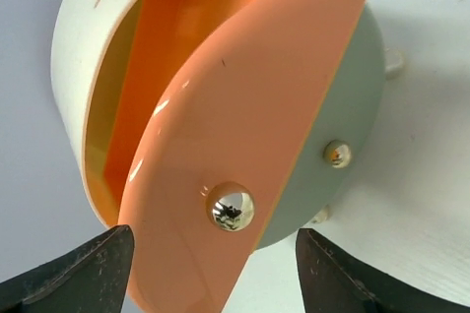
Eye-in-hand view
Query: Find the left/right offset of the gold knob at (231,207) relative to the tips of the gripper. I need it in m. Answer in a sentence.
Result: The left/right displacement of the gold knob at (231,207) relative to the tool tip is 0.007 m right.
Query: How much approach distance remains between the fingertips and the gold knob at (231,207)? I need it in m. Answer in a sentence.
Result: The fingertips would draw level with the gold knob at (231,207) after a forward move of 0.030 m.
